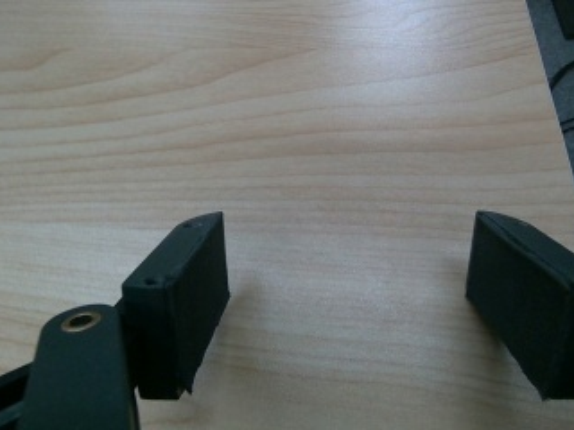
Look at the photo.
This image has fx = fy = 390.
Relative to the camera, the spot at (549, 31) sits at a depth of 112.7 centimetres.
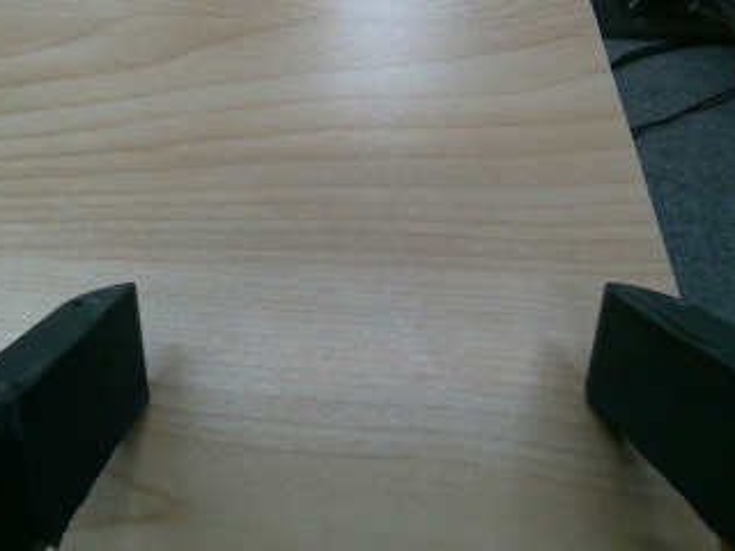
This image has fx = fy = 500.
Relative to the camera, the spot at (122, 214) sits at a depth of 11.3 centimetres.
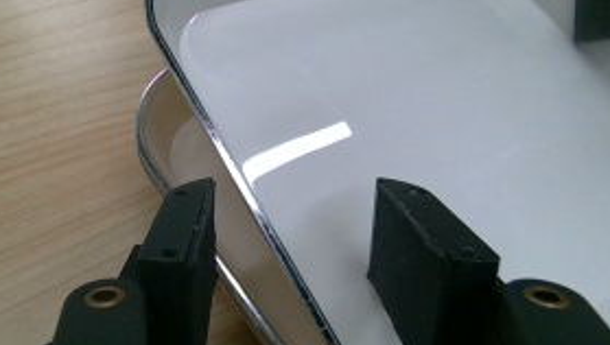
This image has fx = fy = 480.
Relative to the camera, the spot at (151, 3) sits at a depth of 12.5 centimetres.
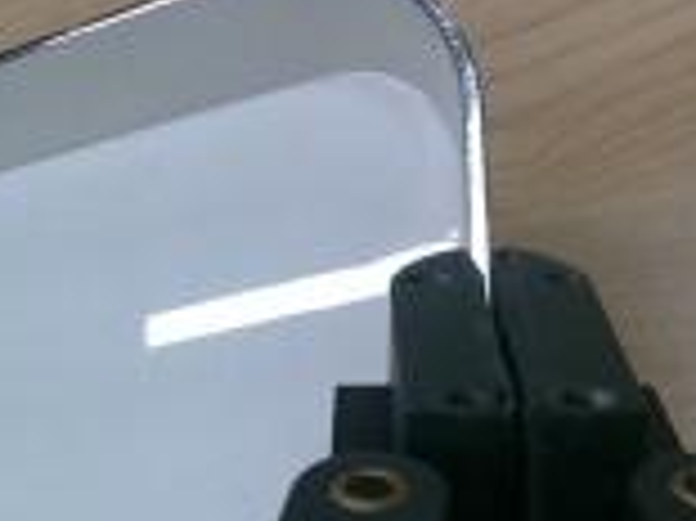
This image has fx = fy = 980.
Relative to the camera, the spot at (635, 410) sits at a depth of 7.3 centimetres.
